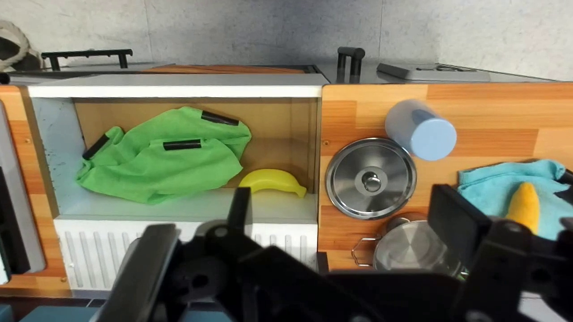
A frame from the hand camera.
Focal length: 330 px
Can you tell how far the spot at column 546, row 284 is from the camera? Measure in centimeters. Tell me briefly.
10.0 centimeters.

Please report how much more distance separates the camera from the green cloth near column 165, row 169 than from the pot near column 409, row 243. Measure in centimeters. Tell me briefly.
That's about 8.0 centimeters.

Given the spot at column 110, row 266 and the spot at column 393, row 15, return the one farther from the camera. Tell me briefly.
My answer is the spot at column 393, row 15.

